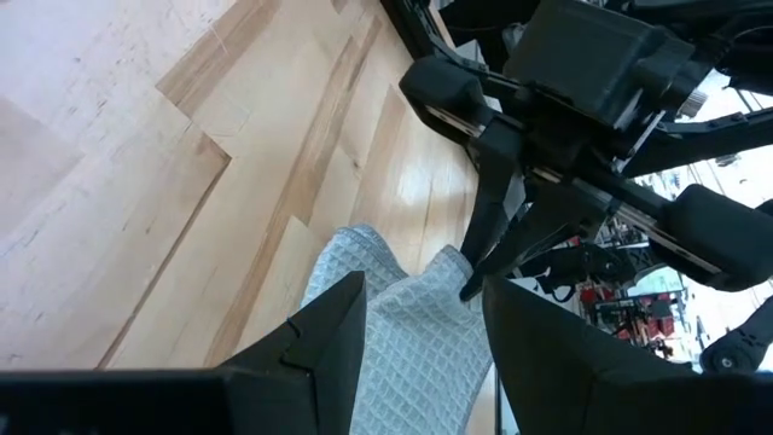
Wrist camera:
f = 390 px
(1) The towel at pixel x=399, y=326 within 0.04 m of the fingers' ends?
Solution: No.
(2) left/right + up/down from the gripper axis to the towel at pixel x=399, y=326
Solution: 0.006 m to the left / 0.064 m down.
